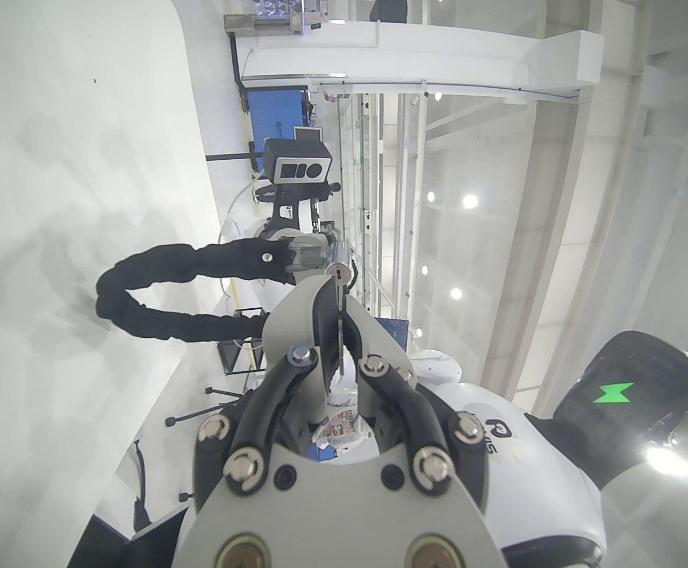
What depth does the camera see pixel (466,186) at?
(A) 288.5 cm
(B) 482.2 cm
(B)
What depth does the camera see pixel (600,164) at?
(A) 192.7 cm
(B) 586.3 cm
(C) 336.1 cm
(C)
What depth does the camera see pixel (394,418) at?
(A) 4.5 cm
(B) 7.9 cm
(B)
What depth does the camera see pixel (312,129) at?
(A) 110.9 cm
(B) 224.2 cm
(B)
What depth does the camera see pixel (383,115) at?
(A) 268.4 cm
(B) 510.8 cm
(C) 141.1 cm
(B)
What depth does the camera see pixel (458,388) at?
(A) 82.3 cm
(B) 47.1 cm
(B)
